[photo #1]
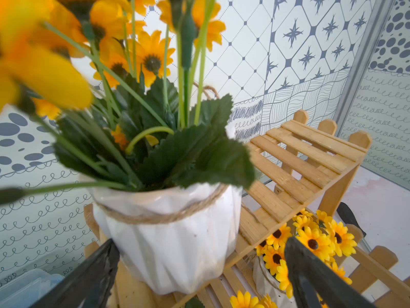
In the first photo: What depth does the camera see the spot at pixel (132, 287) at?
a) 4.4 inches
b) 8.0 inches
a)
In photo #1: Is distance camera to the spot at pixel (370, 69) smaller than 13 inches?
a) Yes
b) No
b)
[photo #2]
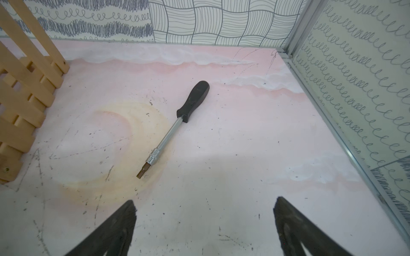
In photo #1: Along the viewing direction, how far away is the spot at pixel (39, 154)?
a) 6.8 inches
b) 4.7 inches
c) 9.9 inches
c)
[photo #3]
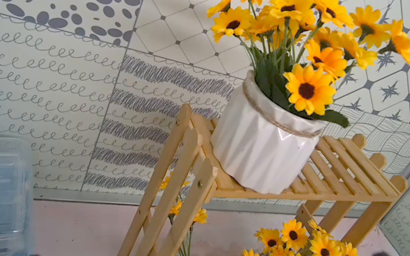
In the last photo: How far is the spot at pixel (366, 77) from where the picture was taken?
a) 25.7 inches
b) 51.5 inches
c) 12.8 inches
a)
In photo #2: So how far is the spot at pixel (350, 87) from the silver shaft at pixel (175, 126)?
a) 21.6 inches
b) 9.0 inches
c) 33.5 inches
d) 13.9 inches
d)
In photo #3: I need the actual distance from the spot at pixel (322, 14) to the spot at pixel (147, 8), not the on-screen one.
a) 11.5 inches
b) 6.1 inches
a)
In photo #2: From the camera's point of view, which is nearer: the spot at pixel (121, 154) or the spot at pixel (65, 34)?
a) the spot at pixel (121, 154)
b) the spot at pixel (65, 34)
a)
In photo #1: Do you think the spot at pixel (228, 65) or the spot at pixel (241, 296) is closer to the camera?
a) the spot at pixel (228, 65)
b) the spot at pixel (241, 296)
b)
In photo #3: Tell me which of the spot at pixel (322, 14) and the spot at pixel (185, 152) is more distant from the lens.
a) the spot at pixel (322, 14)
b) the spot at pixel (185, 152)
b)
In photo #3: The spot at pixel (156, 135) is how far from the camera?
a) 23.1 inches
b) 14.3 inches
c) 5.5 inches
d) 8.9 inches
a)
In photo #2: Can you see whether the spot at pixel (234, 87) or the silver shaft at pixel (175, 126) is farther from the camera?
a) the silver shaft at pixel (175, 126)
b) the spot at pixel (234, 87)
b)
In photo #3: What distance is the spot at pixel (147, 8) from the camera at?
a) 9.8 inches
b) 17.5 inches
b)
